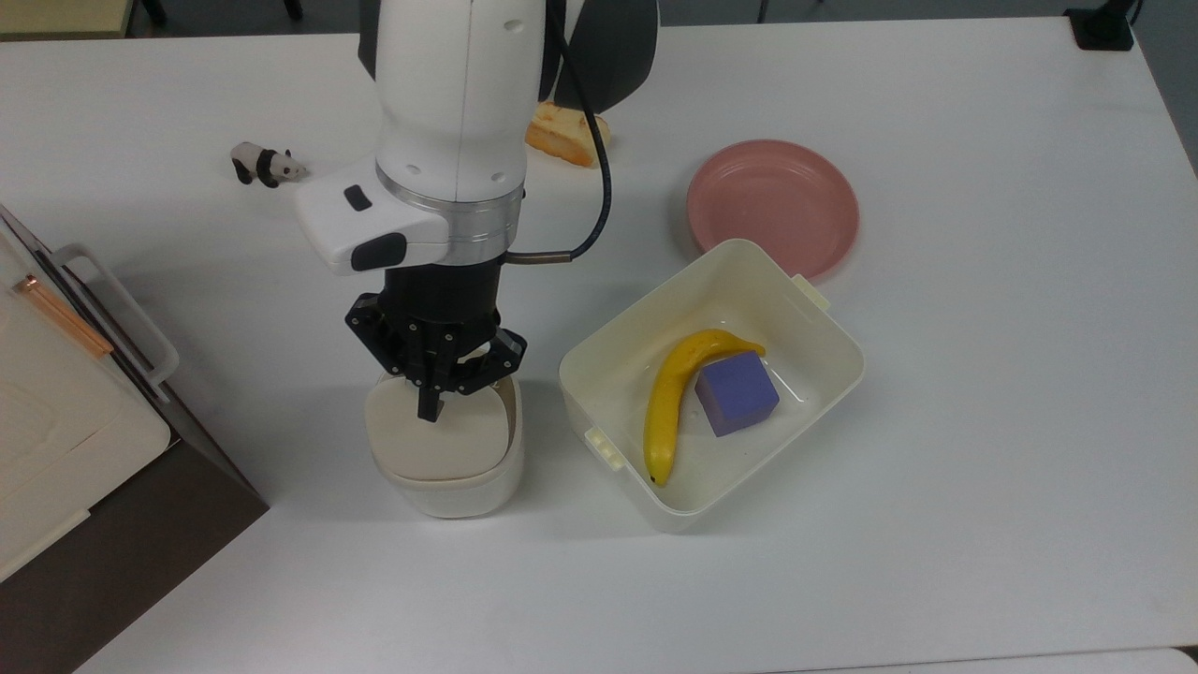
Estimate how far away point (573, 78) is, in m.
0.510
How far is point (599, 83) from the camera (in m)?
0.516
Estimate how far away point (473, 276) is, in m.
0.515
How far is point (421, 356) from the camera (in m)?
0.585
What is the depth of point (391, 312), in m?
0.570
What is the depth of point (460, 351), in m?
0.582
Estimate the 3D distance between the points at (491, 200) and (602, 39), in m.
0.120
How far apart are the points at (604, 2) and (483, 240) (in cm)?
15.6
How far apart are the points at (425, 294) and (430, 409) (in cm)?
14.1
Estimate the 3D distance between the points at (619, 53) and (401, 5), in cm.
14.8
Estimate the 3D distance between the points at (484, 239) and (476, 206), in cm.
2.6
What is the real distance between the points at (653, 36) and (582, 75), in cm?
5.1
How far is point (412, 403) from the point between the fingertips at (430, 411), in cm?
1.8
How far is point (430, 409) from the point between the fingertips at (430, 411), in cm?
1.9
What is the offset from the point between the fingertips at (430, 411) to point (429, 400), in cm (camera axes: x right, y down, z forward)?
0.5, -1.1, -2.6
